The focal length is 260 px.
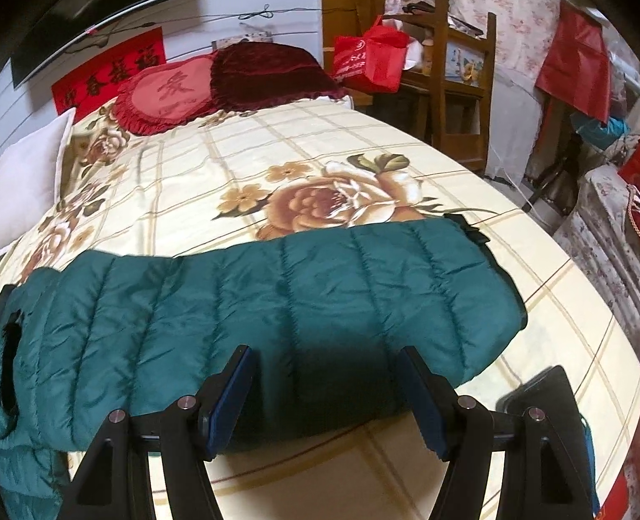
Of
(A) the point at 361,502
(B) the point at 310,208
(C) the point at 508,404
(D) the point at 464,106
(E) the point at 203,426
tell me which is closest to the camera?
(E) the point at 203,426

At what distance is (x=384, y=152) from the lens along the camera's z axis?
0.351 meters

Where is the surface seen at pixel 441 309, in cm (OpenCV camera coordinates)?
(7.6, 2.9, 14.6)

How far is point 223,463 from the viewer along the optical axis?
10.6 centimetres

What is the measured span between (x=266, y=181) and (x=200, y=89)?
72.4cm

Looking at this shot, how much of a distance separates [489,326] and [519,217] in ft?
0.715

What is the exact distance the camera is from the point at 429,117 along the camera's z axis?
0.807 meters

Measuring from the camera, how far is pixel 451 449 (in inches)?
2.07

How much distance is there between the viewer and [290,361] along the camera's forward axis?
12.8 centimetres

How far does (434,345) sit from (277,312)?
95mm

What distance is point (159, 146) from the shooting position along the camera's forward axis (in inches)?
18.73

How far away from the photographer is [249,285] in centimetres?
16.9

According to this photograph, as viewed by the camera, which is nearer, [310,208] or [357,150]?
[310,208]

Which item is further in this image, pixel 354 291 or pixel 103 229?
pixel 103 229

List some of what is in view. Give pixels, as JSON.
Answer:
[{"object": "wooden chair", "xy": [457, 71]}, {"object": "red bag", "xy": [370, 58]}]

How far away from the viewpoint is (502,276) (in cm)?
14.5

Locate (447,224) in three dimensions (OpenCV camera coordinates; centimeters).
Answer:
(10.2, -3.0, 18.9)

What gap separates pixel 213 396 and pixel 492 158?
1.490m
